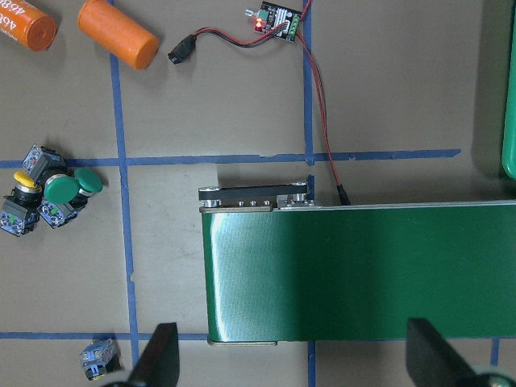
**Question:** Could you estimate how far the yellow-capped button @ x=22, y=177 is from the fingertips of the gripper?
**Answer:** ~43.1 cm

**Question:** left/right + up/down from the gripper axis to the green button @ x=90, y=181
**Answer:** left by 22.4 cm and up by 4.1 cm

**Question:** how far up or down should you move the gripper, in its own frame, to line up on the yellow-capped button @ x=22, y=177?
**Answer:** up by 4.7 cm

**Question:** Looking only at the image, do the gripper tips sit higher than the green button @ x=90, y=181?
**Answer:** no

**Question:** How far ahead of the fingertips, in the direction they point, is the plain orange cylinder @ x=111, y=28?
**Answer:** ~28.5 cm

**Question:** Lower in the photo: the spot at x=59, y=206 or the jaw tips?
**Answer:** the jaw tips

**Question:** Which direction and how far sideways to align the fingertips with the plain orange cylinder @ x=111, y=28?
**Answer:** left by 18.1 cm

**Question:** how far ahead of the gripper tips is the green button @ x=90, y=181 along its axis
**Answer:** ~31.0 cm

